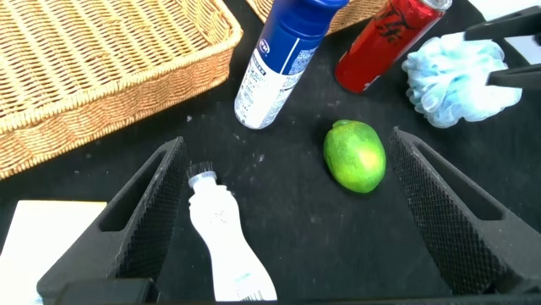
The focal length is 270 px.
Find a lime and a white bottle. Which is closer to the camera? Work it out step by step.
Lime: pixel (353, 152), depth ≈ 28.1 cm
White bottle: pixel (241, 279), depth ≈ 21.9 cm
Comparison: 21.9 < 28.1
Closer to the camera: white bottle
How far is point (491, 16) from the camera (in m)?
0.599
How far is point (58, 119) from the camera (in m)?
0.210
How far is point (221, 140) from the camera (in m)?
0.301
